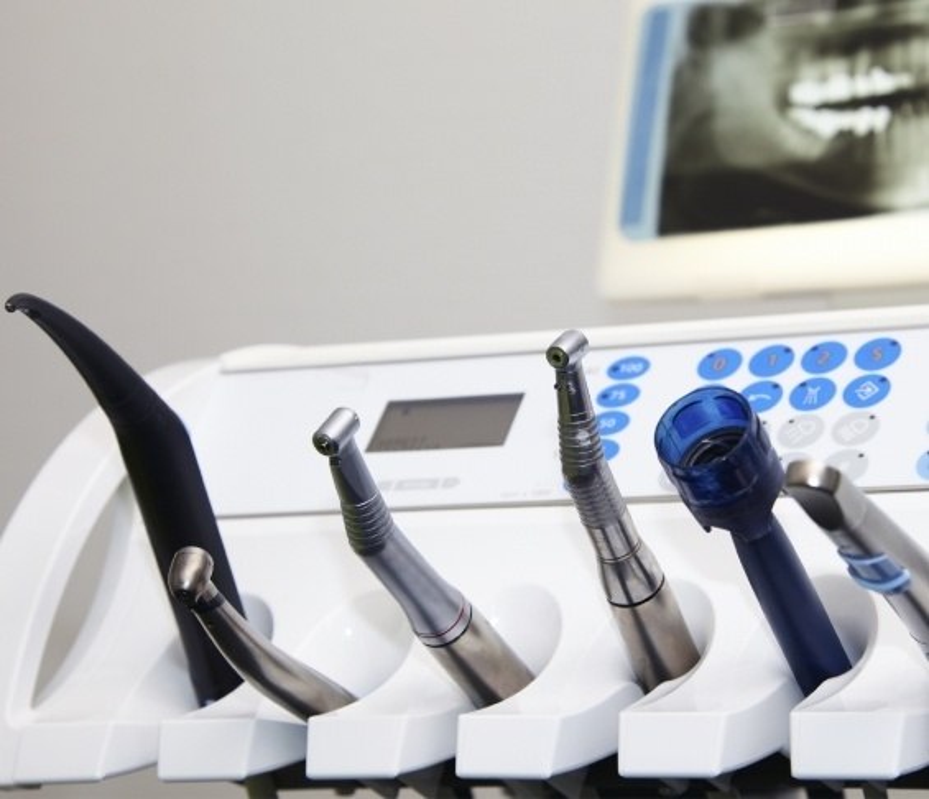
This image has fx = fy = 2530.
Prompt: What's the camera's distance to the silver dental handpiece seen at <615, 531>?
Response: Approximately 33.5 inches.

